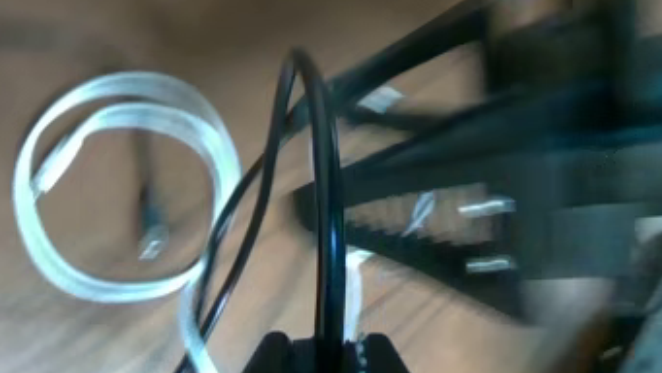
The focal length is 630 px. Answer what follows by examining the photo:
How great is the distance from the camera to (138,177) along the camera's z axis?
285mm

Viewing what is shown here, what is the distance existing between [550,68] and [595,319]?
0.335 metres

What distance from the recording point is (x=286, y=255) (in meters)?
0.322

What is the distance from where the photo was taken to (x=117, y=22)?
11.31 inches

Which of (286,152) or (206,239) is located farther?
(286,152)

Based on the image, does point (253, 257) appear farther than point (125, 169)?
Yes

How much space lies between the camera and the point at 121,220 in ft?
0.914

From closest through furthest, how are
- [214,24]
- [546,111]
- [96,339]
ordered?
[546,111], [96,339], [214,24]

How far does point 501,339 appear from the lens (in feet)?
1.308

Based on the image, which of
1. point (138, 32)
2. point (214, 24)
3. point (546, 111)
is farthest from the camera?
point (214, 24)

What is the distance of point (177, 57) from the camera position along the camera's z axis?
0.302 meters

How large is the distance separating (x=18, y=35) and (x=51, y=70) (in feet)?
0.064

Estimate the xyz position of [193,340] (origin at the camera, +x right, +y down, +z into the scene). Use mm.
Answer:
(-63, 69, 291)

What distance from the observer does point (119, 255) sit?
0.277 m

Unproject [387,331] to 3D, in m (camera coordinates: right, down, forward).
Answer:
(0.031, 0.079, 0.352)

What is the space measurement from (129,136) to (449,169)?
0.175m

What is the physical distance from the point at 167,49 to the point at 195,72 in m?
0.017

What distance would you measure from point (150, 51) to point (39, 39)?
0.049 m

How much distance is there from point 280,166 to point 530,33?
0.167 m

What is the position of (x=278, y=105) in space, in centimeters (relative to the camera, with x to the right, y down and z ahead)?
(-2.7, -4.2, 32.3)

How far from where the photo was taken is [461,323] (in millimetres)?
382

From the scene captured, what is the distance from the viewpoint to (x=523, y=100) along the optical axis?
0.528 ft
